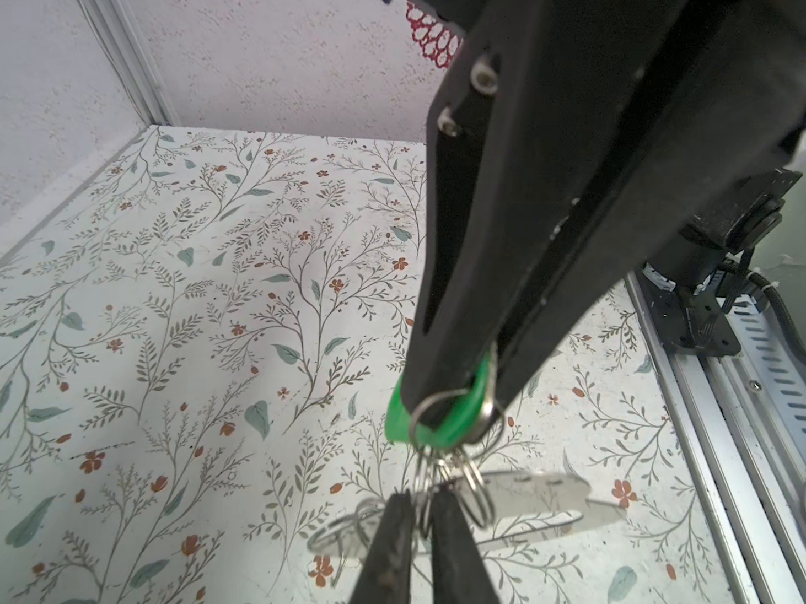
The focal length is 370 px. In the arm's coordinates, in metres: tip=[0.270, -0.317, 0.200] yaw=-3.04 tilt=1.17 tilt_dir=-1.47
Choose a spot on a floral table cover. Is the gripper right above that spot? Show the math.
Floral table cover: pixel (164, 370)
Spot straight below the gripper: (419, 589)
Gap right in the image ≈ -0.233 m
Gap up in the image ≈ 0.154 m
Image right, in the arm's axes = (cos(yaw), sin(yaw)) = (cos(-3.04), sin(-3.04)) = (-0.995, -0.101)
Image up, in the arm's axes = (-sin(yaw), cos(yaw)) = (0.101, -0.995)
Move = gap right × image right + gap up × image up = -0.233 × (-0.995, -0.101) + 0.154 × (0.101, -0.995) = (0.247, -0.130) m
New position = tip + move = (0.270, -0.317) + (0.247, -0.130) = (0.517, -0.447) m
Distance to move = √(0.247² + (-0.130)²) = 0.279 m
Lined up (within 0.02 m)? 0.279 ≥ 0.02, so no
